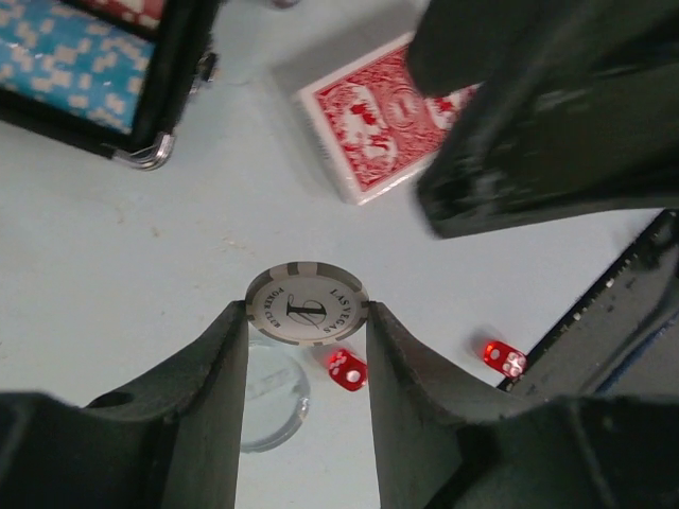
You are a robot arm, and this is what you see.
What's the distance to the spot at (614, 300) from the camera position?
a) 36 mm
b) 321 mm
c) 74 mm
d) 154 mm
b) 321 mm
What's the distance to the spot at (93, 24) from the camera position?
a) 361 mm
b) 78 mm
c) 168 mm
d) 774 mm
c) 168 mm
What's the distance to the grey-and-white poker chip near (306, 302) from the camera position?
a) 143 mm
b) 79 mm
a) 143 mm
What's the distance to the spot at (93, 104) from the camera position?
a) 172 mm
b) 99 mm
a) 172 mm
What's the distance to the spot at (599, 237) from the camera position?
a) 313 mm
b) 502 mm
a) 313 mm
